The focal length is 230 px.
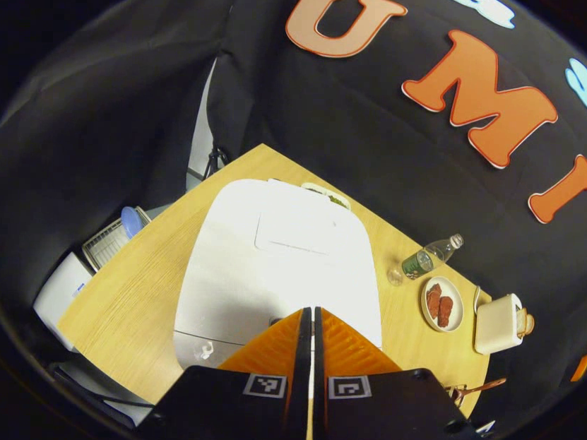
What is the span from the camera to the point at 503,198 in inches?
15.97

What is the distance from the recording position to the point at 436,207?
1.779 ft

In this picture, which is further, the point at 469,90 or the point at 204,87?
the point at 204,87

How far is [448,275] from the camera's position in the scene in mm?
622

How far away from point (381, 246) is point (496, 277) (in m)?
0.506

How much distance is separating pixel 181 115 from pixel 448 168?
3.237ft

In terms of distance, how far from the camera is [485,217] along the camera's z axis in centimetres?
46.8

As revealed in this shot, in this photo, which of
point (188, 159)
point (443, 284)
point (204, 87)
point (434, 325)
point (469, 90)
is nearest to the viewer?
point (469, 90)

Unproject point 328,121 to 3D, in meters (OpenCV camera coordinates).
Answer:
(0.095, -0.320, 0.580)

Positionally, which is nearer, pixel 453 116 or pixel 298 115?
pixel 453 116

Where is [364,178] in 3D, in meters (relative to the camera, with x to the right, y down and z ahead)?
(0.203, -0.137, 0.613)

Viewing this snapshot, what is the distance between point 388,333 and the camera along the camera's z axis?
0.413 metres

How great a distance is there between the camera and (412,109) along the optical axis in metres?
0.431

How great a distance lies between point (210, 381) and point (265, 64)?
90.9 centimetres

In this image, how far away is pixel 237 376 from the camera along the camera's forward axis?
0.240 feet

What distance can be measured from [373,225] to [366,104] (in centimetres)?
39.3

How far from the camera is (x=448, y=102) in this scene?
0.371 m

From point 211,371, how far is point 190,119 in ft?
3.489

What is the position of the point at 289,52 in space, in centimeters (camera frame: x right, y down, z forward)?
(-3.1, -60.7, 53.4)

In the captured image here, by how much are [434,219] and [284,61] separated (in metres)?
0.739

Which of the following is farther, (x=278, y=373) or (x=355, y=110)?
(x=355, y=110)

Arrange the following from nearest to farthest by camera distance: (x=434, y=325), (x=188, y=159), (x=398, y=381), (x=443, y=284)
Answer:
(x=398, y=381) → (x=434, y=325) → (x=443, y=284) → (x=188, y=159)

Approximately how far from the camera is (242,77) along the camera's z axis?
27.96 inches
